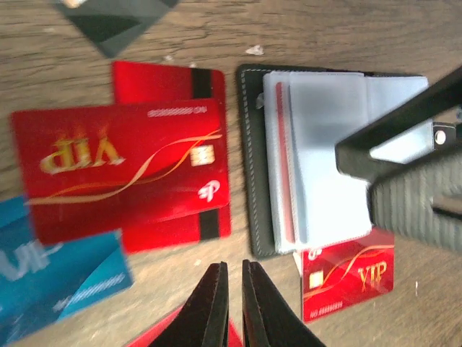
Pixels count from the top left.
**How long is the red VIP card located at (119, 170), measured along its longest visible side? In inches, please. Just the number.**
3.4

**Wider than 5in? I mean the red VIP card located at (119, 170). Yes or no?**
No.

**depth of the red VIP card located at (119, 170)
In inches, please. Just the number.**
4.9

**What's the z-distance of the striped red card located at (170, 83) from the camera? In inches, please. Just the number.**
5.2

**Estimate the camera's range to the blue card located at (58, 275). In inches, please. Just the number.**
4.5

